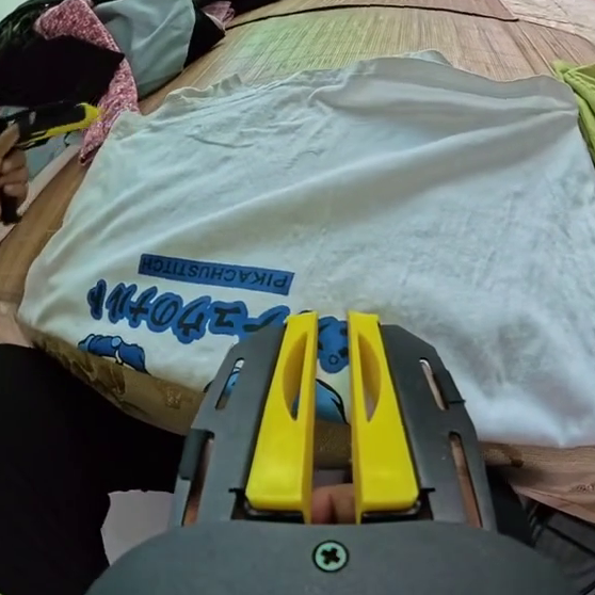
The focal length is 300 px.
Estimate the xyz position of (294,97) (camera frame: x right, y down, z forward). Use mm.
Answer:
(-9, -241, 319)

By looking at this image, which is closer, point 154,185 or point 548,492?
point 548,492

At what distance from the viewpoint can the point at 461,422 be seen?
67 millimetres

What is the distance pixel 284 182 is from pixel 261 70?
1.018 feet

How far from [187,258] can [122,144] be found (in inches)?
11.70

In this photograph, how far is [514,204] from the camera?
0.184m

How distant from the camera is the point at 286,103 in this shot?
316 mm

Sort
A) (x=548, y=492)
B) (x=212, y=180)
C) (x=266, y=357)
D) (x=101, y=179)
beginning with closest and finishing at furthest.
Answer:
1. (x=266, y=357)
2. (x=548, y=492)
3. (x=212, y=180)
4. (x=101, y=179)

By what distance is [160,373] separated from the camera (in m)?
0.209

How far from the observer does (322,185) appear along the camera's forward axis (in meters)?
0.241

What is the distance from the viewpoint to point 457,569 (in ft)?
0.108

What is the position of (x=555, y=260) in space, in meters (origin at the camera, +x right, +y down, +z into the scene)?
(0.172, -0.030, 0.154)

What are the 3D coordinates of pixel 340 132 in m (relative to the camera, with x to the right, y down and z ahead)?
(0.039, -0.163, 0.269)

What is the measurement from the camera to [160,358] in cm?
21.1

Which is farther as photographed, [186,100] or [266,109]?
[186,100]

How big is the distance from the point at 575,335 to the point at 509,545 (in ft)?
0.526

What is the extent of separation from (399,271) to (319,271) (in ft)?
0.179

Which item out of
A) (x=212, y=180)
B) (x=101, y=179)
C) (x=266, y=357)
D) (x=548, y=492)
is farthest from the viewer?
(x=101, y=179)

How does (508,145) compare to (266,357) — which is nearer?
(266,357)

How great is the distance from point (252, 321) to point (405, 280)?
0.106 metres

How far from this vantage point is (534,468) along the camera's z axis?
0.130 metres

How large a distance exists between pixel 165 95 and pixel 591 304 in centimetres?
69.7

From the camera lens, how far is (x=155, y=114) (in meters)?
0.397
